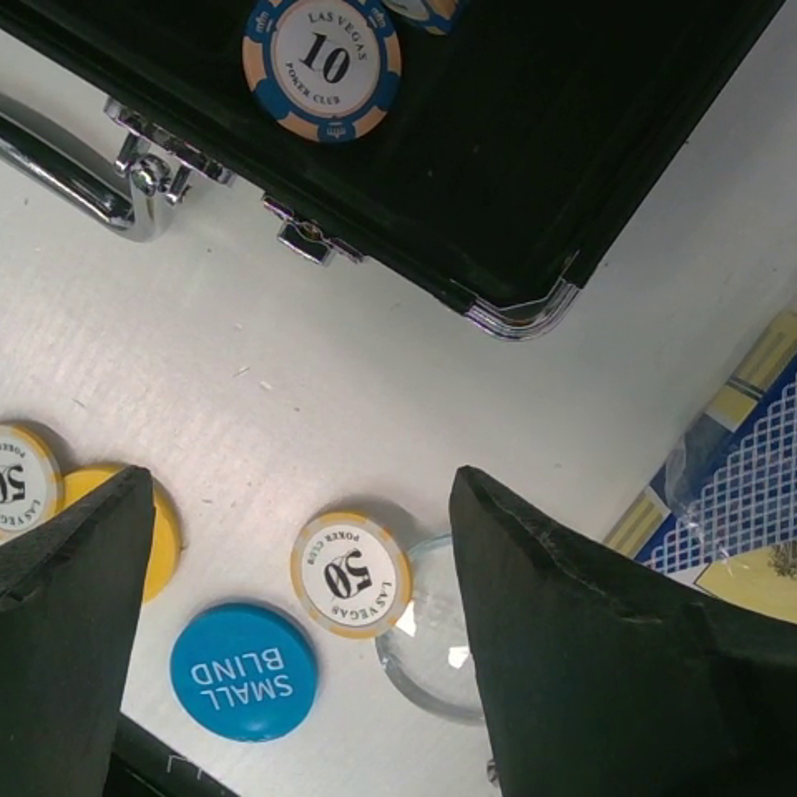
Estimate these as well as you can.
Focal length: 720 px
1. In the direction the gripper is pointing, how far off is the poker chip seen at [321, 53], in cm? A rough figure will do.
9 cm
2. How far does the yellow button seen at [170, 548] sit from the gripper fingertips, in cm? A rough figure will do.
10 cm
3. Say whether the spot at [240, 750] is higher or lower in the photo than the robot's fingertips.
lower
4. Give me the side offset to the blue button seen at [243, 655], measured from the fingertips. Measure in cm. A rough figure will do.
left 2 cm
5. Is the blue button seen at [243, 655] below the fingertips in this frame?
yes
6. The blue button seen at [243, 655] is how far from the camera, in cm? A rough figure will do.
24 cm
